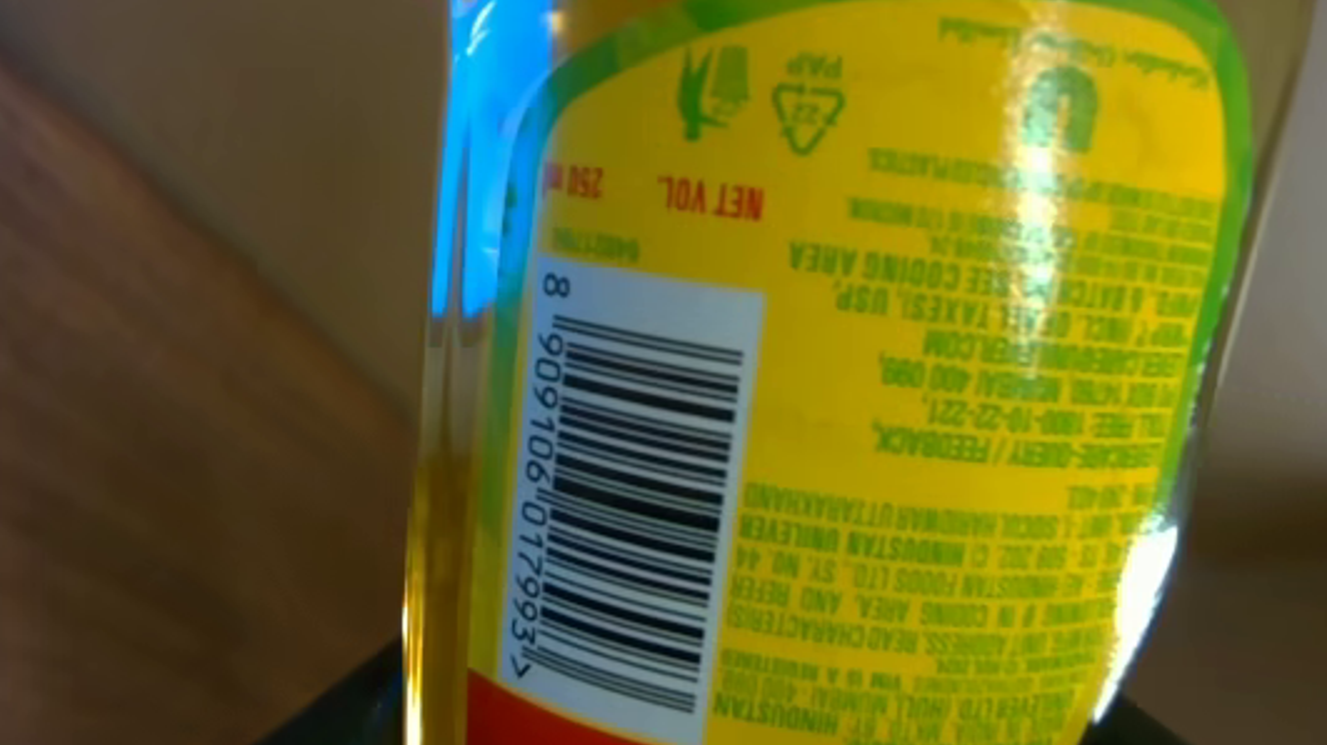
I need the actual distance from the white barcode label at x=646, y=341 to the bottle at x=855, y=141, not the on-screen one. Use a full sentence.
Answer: The distance from the white barcode label at x=646, y=341 to the bottle at x=855, y=141 is 0.7 inches.
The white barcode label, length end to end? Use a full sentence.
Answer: Based on the photo, the length of the white barcode label is estimated at 1.2 inches.
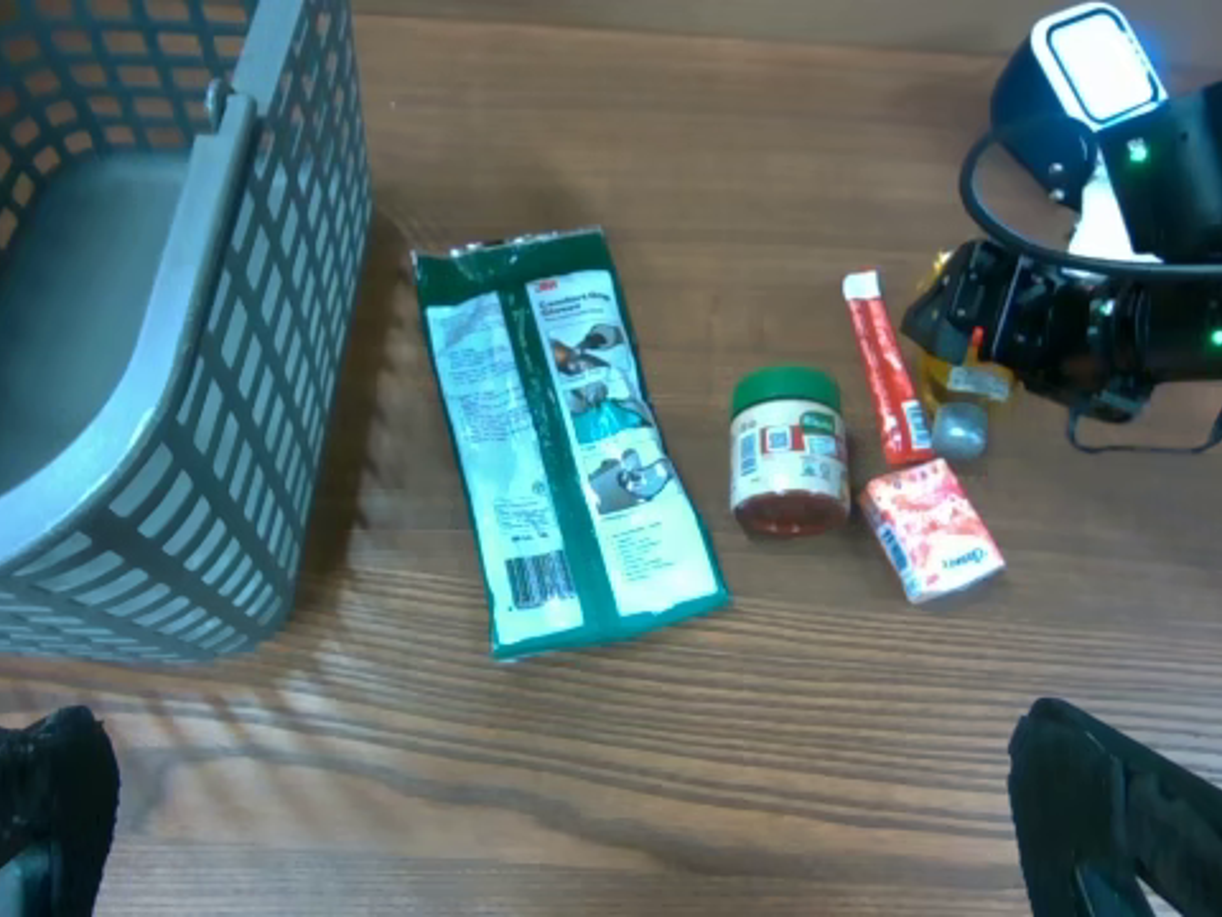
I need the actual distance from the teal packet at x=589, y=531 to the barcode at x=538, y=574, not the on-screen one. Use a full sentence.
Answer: The distance from the teal packet at x=589, y=531 to the barcode at x=538, y=574 is 1.6 inches.
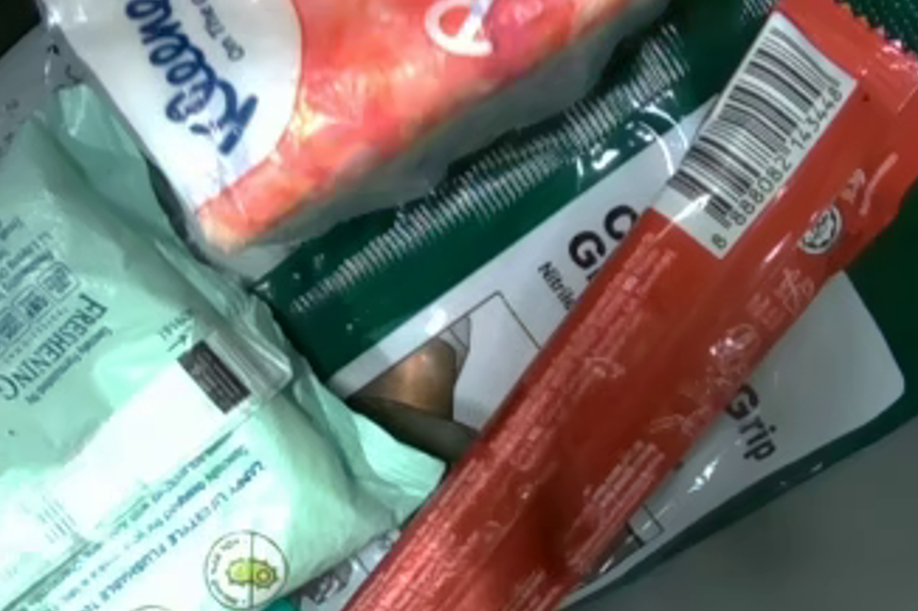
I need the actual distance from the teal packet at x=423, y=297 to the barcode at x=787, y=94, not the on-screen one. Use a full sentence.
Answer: The distance from the teal packet at x=423, y=297 to the barcode at x=787, y=94 is 2.4 inches.
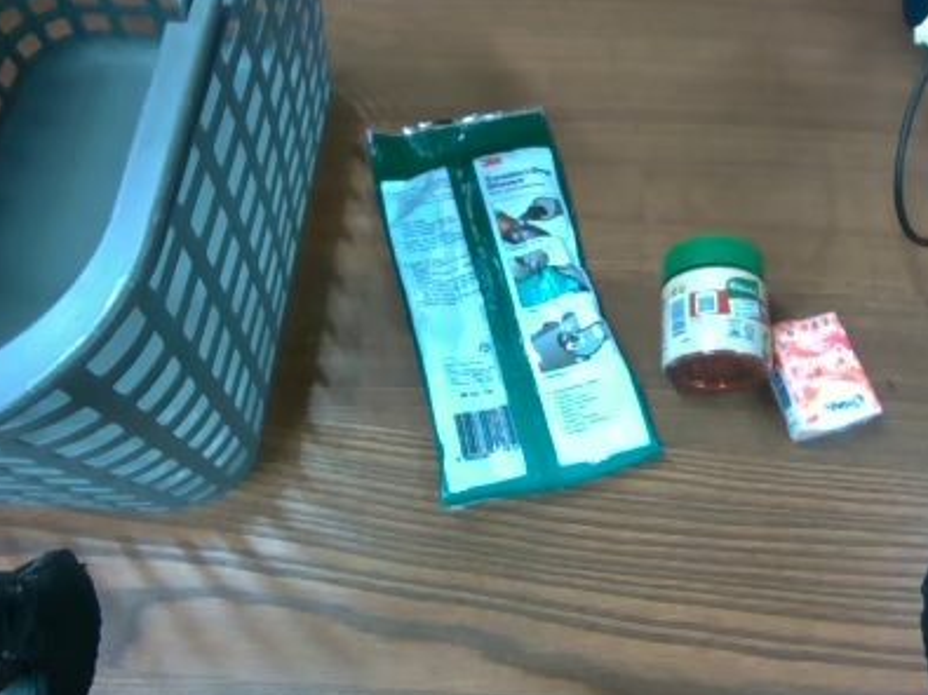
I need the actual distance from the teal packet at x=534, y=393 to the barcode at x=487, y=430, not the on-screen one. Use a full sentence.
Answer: The distance from the teal packet at x=534, y=393 to the barcode at x=487, y=430 is 1.5 inches.
